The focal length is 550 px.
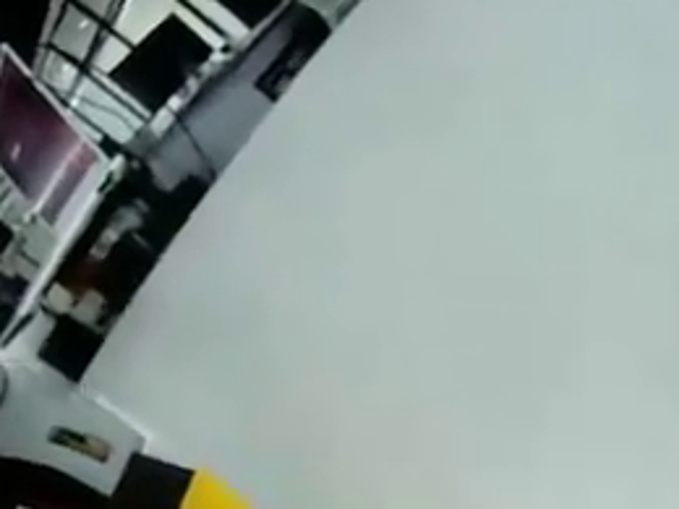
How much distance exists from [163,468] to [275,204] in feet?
1.094

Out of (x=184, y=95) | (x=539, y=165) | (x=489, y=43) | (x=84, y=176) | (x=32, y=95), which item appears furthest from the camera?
(x=184, y=95)

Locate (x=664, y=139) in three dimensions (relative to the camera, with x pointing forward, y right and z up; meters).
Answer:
(0.178, 0.122, 0.047)

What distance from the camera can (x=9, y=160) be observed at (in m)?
0.824

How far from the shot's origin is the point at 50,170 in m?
0.762

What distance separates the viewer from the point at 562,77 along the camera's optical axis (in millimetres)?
260

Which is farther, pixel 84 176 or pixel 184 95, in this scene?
pixel 184 95

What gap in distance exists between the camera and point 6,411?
151 mm

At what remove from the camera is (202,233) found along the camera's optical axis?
1.881ft

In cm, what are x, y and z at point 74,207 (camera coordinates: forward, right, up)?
(80.1, -41.4, 8.5)

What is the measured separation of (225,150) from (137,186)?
5.121 ft

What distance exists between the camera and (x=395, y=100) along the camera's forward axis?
41.2 cm

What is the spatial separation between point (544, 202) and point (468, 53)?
0.206 meters

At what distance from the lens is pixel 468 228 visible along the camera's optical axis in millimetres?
234

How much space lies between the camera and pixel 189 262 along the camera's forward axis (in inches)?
21.27

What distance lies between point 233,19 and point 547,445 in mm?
4087

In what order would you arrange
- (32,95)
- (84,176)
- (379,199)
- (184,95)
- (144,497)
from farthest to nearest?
(184,95) > (84,176) > (32,95) > (379,199) > (144,497)

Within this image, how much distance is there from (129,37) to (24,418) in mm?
4730

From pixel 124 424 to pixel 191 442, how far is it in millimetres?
141

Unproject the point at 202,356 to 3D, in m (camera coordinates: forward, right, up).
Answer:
(0.347, -0.089, -0.066)

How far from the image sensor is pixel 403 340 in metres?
0.213

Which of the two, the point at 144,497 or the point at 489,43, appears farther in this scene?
the point at 489,43

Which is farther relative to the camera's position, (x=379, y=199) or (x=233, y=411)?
(x=379, y=199)
